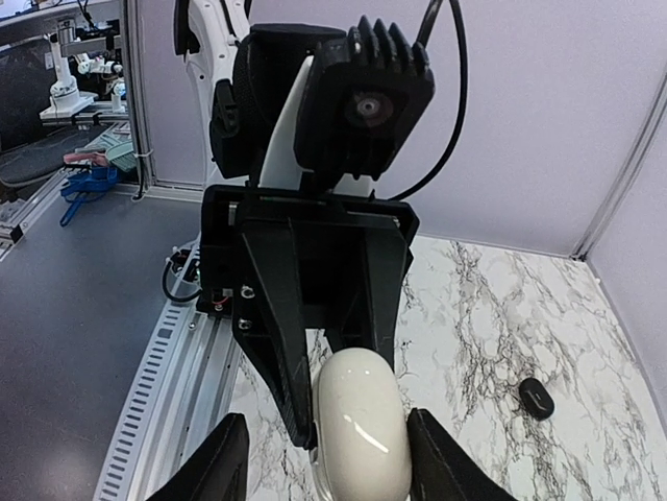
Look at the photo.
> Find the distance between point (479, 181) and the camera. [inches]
25.9 in from the camera.
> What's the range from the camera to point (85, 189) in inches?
The depth is 24.8 in.
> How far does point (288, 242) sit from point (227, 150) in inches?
I'd say 5.8 in.
